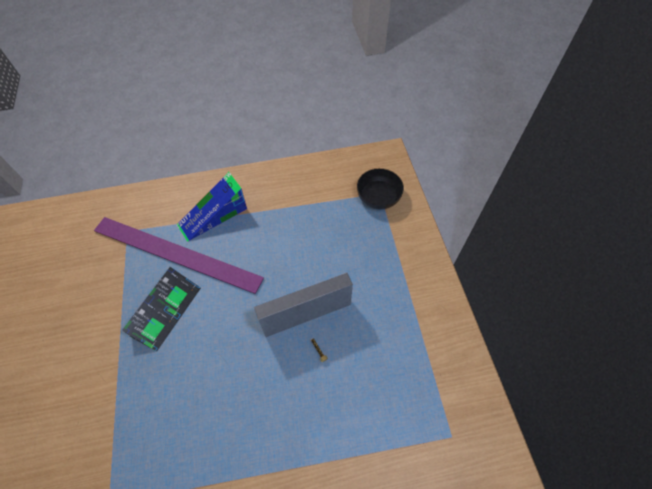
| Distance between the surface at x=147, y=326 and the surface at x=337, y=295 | 27.1cm |
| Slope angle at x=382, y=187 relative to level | 0 deg |
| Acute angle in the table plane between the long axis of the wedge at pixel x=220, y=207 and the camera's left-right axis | 35 deg |
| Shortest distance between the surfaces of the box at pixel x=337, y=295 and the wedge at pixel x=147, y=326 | 11.3cm |
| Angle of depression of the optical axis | 60 deg |
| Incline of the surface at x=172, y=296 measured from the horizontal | 36 deg |
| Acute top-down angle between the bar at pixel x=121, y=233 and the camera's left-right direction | 22 deg |
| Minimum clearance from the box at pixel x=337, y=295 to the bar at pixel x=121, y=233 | 5.0cm |
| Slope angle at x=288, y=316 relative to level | 90 deg |
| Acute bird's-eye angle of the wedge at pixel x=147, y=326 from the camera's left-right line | 64 deg |
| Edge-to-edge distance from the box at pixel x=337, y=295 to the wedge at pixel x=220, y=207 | 19.0cm |
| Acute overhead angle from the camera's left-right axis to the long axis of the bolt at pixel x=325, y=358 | 59 deg |
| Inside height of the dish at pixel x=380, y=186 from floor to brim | 2.2cm |
